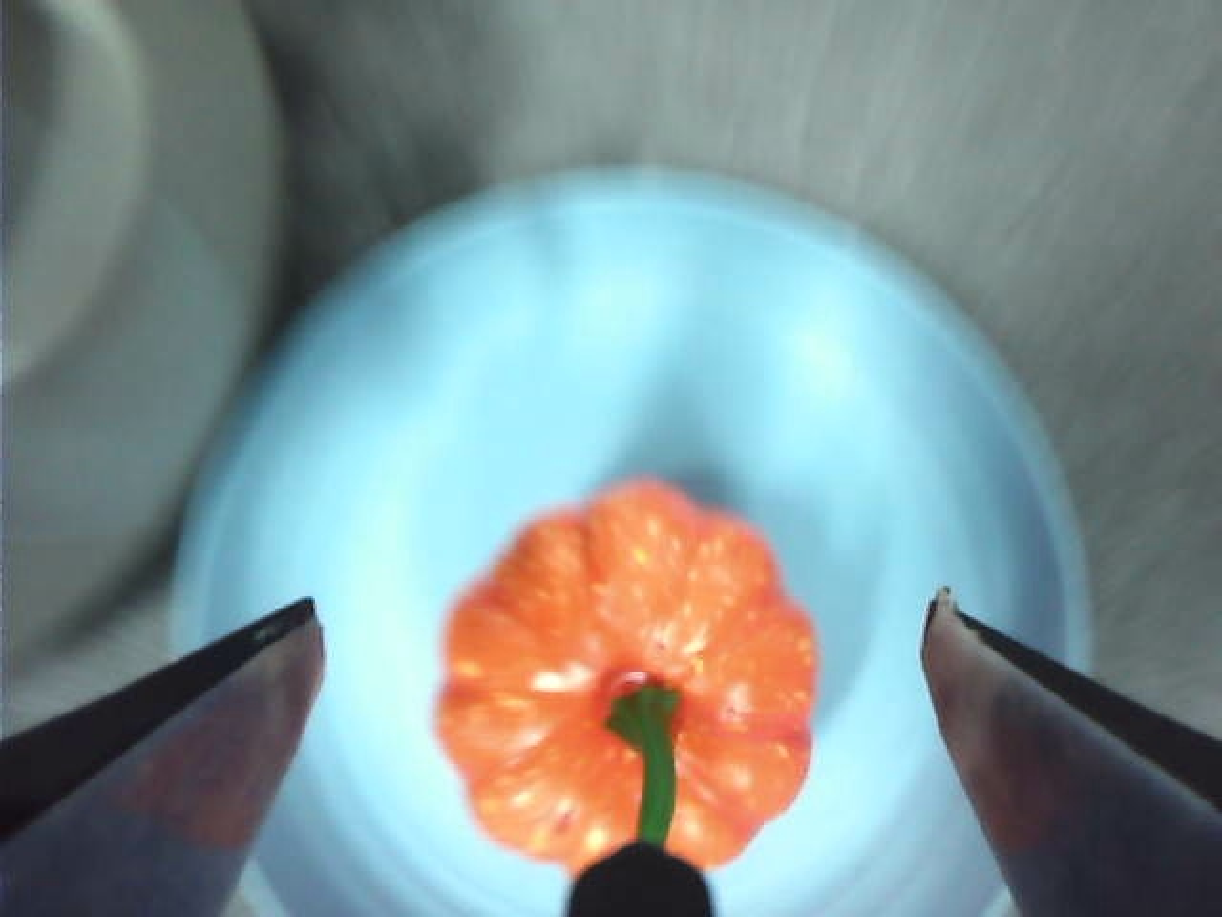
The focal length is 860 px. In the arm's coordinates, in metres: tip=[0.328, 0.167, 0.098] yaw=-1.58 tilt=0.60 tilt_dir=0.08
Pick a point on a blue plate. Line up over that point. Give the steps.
Blue plate: at (566, 335)
Spot straight below the gripper: (632, 627)
Error right in the image ~ -0.020 m
Error up in the image ~ 0.076 m
Image right, in the arm's axes = (cos(yaw), sin(yaw)) = (cos(-1.58), sin(-1.58)) = (-0.009, -1.000)
Image up, in the arm's axes = (-sin(yaw), cos(yaw)) = (1.000, -0.009)
Move = error right * image right + error up * image up = -0.020 * (-0.009, -1.000) + 0.076 * (1.000, -0.009) = (0.076, 0.019) m
Goal = tip + move = (0.328, 0.167) + (0.076, 0.019) = (0.404, 0.186) m
Distance to move = sqrt(0.076**2 + 0.019**2) = 0.078 m
Lined up before moving (within 0.02 m)? 0.078 >= 0.02, so no
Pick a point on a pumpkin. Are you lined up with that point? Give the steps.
Pumpkin: at (634, 644)
Spot straight below the gripper: (632, 627)
Error right in the image ~ 0.001 m
Error up in the image ~ -0.003 m
Image right, in the arm's axes = (cos(yaw), sin(yaw)) = (cos(-1.58), sin(-1.58)) = (-0.009, -1.000)
Image up, in the arm's axes = (-sin(yaw), cos(yaw)) = (1.000, -0.009)
Move = error right * image right + error up * image up = 0.001 * (-0.009, -1.000) + (-0.003) * (1.000, -0.009) = (-0.003, -0.001) m
Goal = tip + move = (0.328, 0.167) + (-0.003, -0.001) = (0.325, 0.166) m
Distance to move = sqrt((-0.003)**2 + (-0.001)**2) = 0.003 m
Lined up (within 0.02 m)? 0.003 < 0.02, so yes
